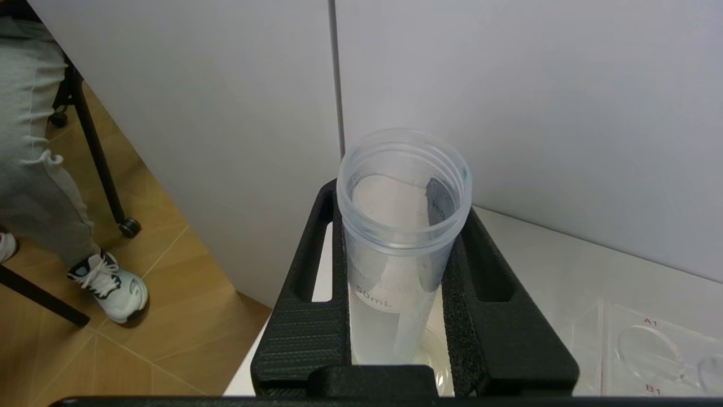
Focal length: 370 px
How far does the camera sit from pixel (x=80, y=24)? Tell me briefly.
The camera is separated from pixel (x=80, y=24) by 0.417 meters.
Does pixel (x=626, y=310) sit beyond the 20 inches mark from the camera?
No
